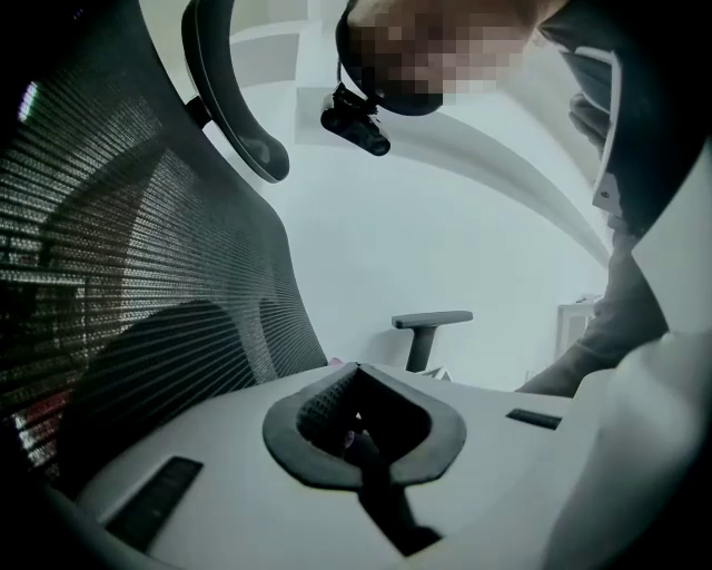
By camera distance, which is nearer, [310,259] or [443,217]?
[310,259]

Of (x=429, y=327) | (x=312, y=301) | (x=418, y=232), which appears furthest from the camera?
(x=418, y=232)

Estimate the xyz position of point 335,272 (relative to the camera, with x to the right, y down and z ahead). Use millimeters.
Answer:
(-51, -31, 482)

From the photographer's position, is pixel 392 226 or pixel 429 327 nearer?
pixel 429 327

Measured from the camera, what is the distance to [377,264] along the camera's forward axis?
1.639 ft

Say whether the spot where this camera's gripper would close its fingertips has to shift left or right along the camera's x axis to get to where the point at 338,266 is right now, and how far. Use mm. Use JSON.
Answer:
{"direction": "left", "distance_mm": 49}

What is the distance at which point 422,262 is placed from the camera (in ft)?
1.70

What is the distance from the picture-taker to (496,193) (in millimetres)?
606

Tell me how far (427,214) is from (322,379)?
611 mm

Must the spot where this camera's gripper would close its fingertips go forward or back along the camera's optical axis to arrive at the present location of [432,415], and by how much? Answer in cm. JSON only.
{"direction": "back", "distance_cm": 6.0}

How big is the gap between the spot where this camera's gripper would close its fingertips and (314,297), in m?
0.38

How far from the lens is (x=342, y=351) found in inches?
18.24

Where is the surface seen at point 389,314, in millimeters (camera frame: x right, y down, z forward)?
(110, 95, 490)

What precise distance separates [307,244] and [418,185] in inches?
17.96

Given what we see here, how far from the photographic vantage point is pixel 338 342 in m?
0.47

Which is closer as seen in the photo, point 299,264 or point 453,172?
point 299,264

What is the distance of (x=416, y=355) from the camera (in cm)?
41.3

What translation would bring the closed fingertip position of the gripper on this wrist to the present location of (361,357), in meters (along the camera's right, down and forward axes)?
(0.016, 0.168, 0.358)

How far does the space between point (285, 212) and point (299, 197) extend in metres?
0.07

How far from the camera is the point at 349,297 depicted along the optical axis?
0.48m

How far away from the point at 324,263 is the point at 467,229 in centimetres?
55.0

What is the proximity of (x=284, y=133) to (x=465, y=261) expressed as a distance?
0.75 m

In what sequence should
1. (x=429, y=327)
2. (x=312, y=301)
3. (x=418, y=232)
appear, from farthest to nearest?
(x=418, y=232) > (x=312, y=301) > (x=429, y=327)

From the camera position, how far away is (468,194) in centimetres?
57.7

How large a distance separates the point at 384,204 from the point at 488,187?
1.896 feet

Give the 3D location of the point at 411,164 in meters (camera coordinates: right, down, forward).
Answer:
(0.225, -0.461, 0.553)

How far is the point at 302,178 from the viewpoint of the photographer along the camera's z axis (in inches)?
19.55
